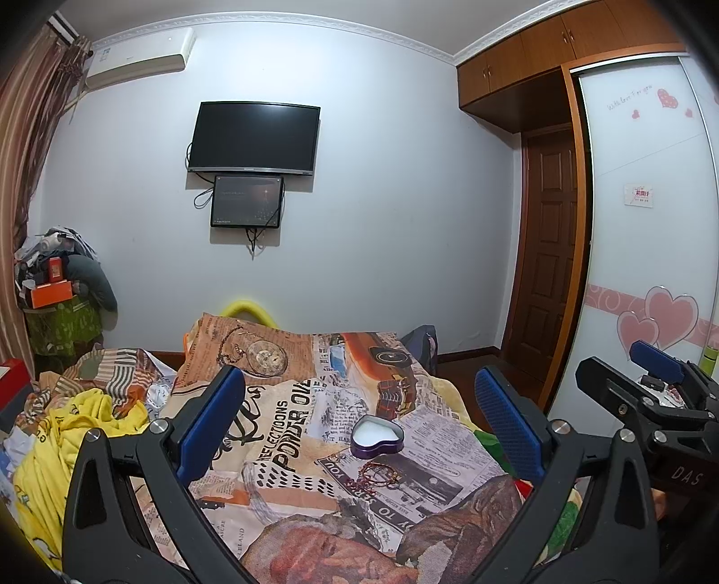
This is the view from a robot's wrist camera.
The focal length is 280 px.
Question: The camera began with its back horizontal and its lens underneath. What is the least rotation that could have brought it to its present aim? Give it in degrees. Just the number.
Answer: 82

